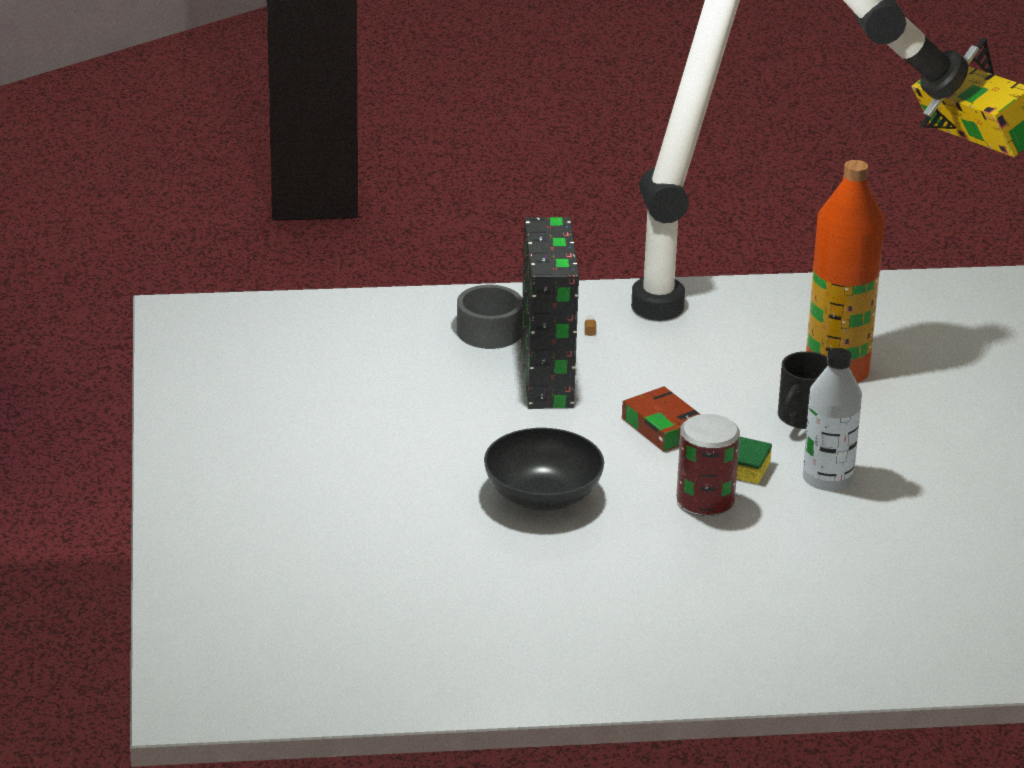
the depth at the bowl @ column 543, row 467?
roughly 12.5 ft
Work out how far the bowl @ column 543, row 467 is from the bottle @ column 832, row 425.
roughly 1.2 ft
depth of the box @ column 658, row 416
roughly 12.7 ft
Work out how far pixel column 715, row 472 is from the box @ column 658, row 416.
roughly 0.7 ft
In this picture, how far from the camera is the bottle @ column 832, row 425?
roughly 12.3 ft
